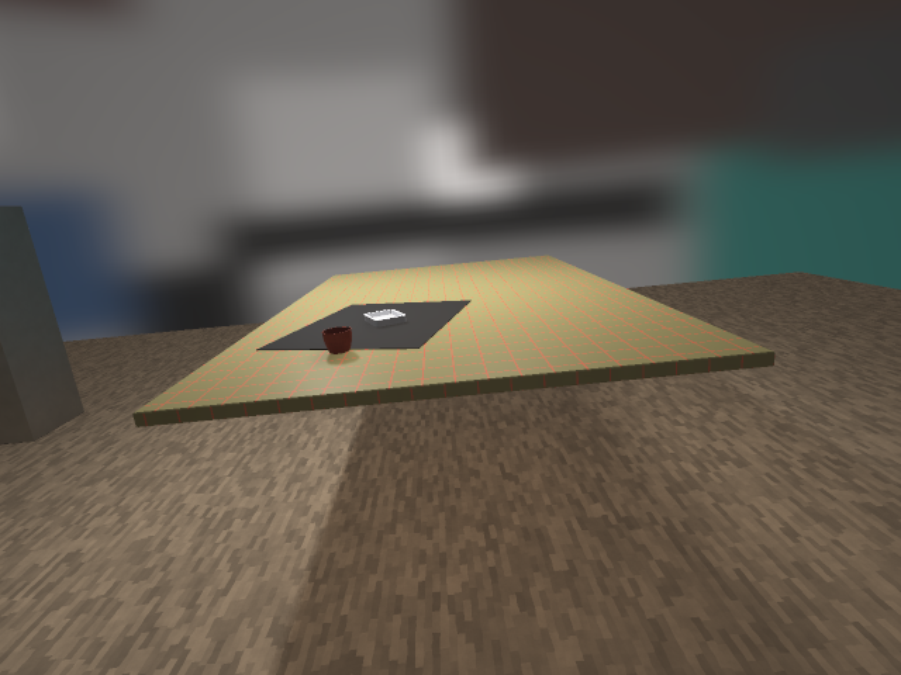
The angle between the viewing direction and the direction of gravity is 75°.
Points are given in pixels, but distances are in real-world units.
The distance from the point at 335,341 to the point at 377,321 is 24.3 cm.
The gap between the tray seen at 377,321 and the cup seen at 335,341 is 18.1 cm.
